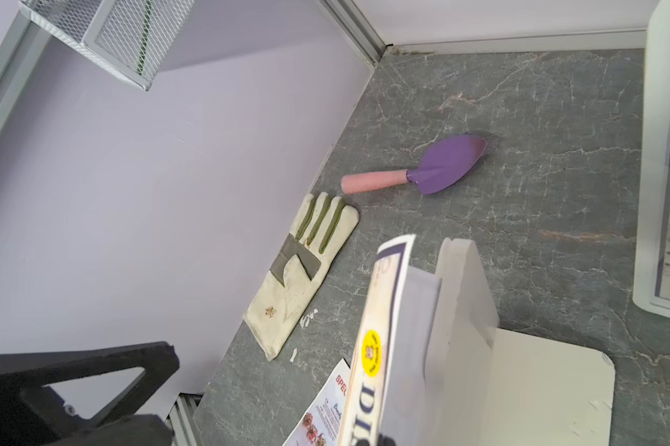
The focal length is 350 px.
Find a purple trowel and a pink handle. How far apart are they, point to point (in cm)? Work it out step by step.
Purple trowel: at (452, 154), depth ≈ 43.6 cm
Pink handle: at (362, 182), depth ≈ 50.2 cm
Difference across the image ≈ 11.5 cm
Depth difference = 50.2 - 43.6 = 6.6 cm
Distance = √(difference across the image² + depth difference²) = √(11.5² + 6.6²) = 13.3 cm
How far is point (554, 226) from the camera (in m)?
0.34
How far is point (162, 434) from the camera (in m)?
0.16
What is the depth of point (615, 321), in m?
0.28
